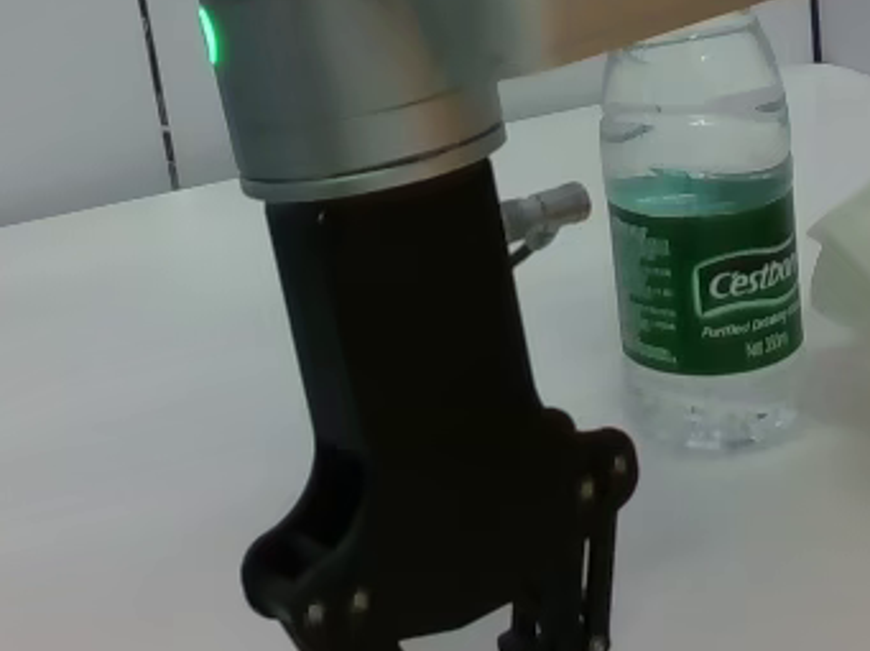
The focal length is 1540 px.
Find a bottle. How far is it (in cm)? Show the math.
Pixel: (692, 123)
Edge pixels: (614, 240), (792, 226)
Apparent size = √((792 − 614)² + (240 − 226)²) = 179 px
Physical size ≈ 5.6 cm
Depth = focal length × physical size ÷ apparent size = 1540 × 5.6 ÷ 179 = 48.2 cm
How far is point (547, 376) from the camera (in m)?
0.584
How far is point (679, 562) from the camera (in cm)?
45.0
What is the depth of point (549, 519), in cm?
32.7
